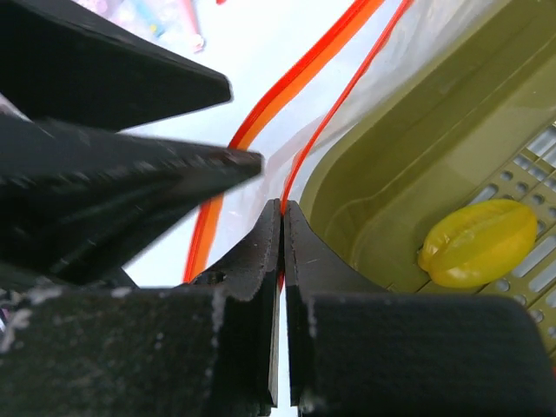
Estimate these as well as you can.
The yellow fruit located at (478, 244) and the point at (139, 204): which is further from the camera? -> the yellow fruit located at (478, 244)
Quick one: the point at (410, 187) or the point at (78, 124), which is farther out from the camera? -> the point at (410, 187)
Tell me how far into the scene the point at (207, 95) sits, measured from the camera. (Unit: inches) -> 6.1 inches
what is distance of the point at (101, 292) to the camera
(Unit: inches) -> 1.5 inches
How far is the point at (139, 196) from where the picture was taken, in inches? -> 3.8 inches
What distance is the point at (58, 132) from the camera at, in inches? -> 3.3 inches
